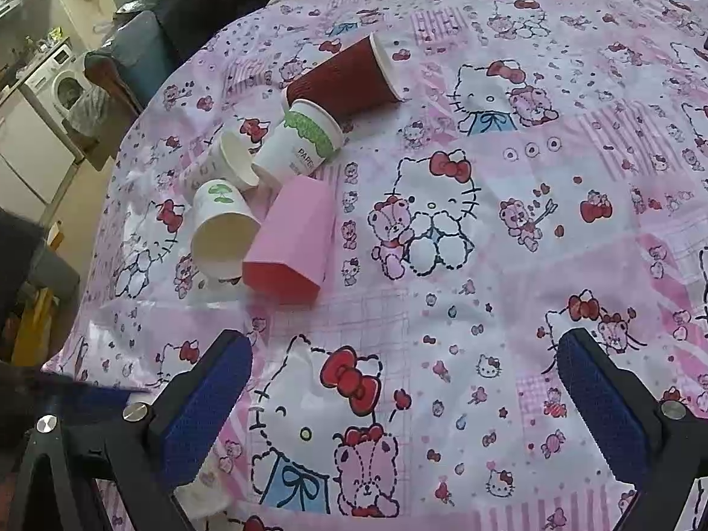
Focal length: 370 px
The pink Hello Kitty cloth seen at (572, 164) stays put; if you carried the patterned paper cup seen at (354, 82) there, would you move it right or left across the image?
right
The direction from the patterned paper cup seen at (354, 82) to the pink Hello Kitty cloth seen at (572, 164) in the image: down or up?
down
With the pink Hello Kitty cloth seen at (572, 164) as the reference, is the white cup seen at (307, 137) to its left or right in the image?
left
